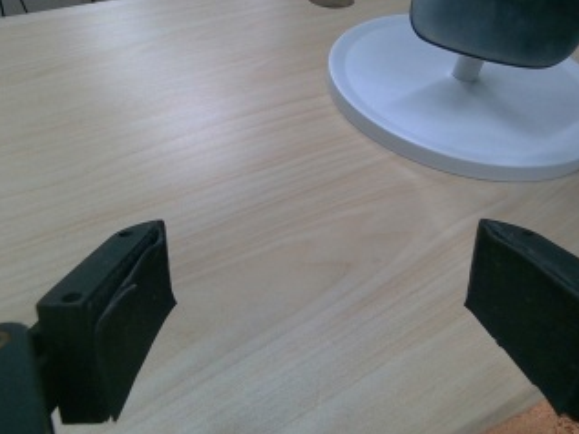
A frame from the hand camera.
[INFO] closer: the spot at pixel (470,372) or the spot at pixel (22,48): The spot at pixel (470,372)
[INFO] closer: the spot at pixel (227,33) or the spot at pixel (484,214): The spot at pixel (484,214)
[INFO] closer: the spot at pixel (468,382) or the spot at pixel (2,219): The spot at pixel (468,382)
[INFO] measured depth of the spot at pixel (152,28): 34.3 cm
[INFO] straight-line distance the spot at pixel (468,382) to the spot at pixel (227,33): 31.8 cm
